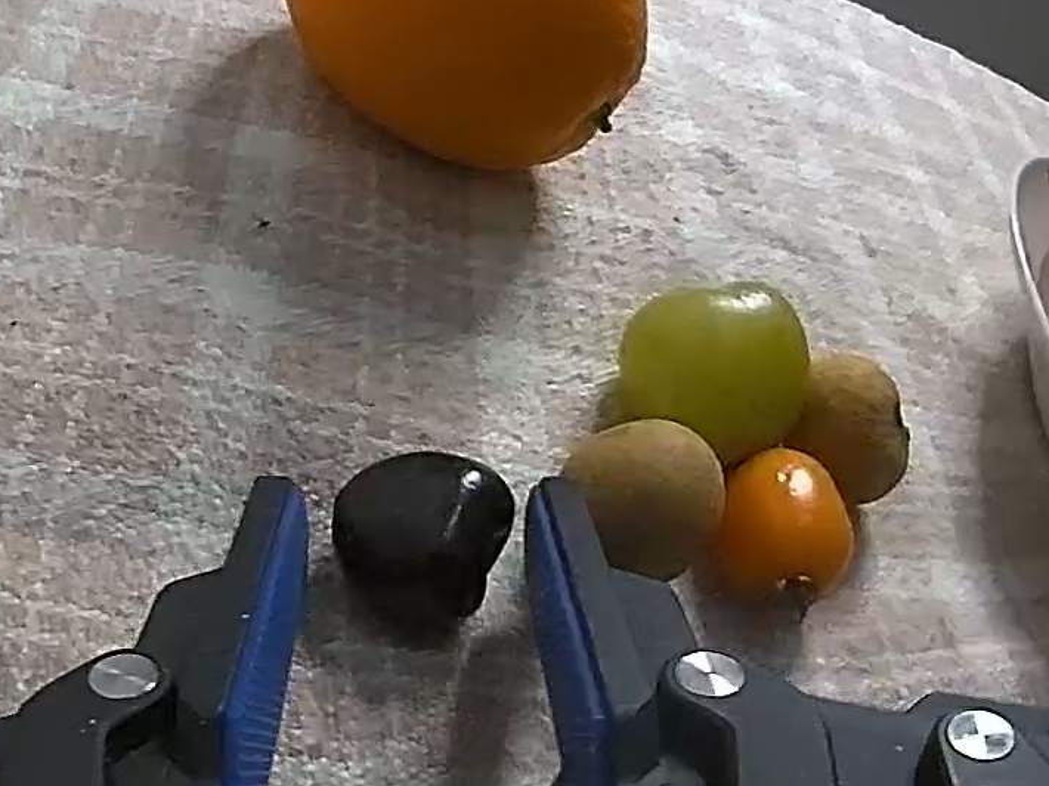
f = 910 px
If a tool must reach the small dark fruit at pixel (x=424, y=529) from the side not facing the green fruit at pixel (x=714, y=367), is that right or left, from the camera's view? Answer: left
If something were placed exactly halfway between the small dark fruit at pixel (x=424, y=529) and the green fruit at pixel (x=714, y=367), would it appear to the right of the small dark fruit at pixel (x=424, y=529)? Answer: yes
